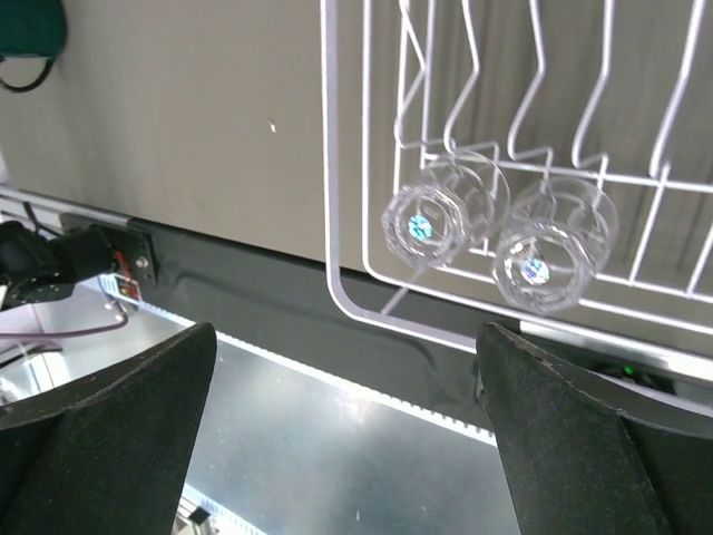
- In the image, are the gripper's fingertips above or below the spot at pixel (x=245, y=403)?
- Above.
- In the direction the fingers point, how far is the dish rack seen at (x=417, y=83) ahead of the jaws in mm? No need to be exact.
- 211 mm.
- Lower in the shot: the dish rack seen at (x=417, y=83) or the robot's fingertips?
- The robot's fingertips.
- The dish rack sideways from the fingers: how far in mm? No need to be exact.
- 46 mm to the right.
